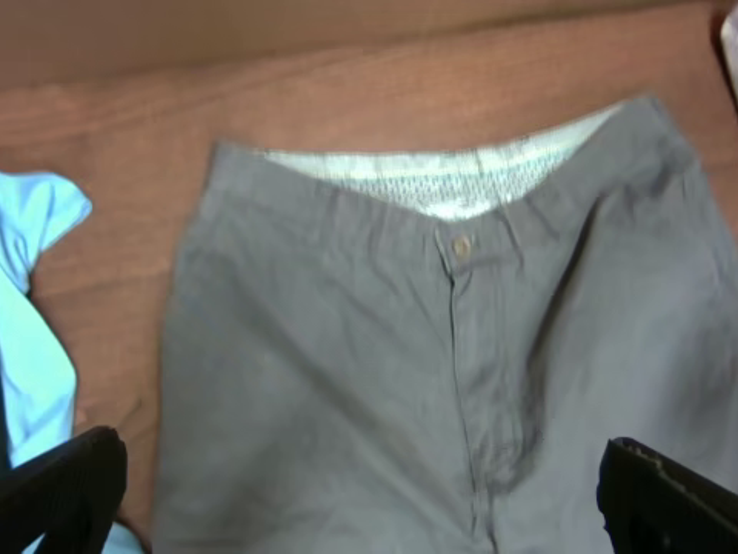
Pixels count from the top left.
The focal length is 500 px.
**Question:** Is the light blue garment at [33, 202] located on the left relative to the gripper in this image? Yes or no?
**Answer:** yes

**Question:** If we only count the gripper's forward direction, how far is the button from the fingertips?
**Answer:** 319 mm

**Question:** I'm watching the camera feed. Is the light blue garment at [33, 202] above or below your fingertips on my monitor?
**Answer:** above

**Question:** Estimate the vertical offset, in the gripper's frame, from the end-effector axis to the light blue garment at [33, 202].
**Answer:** down 38 mm

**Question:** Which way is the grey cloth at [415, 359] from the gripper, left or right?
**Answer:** right

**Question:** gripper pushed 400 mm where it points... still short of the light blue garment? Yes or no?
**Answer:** no

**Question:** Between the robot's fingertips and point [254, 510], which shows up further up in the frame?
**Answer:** the robot's fingertips

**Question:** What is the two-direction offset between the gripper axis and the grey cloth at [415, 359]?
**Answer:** right 41 mm, then down 162 mm

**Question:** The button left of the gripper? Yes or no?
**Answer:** no

